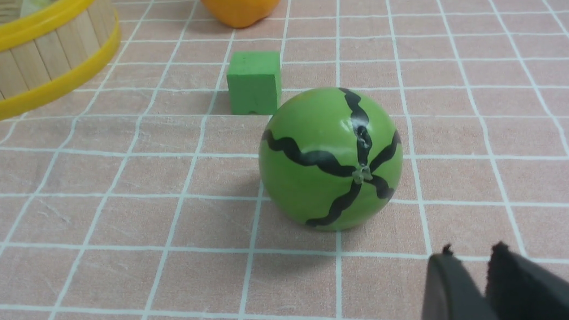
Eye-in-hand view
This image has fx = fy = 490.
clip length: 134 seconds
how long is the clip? the clip is 134 seconds long.
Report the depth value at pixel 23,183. Pixel 23,183 sits about 32.2 cm away.
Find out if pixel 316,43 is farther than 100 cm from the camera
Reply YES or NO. NO
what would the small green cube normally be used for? stacking or building in play
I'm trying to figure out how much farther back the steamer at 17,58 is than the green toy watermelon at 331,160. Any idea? The steamer at 17,58 is farther by 12.9 cm.
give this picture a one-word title watermelon
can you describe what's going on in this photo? a shiny green ball with dark wavy stripes, like a toy watermelon, sits on a pale surface with a grid of light lines. there's a small green block behind it, part of something round and orange at the top, and part of a yellow-rimmed round container in the top left. dark gripper tips poke in at the bottom right.
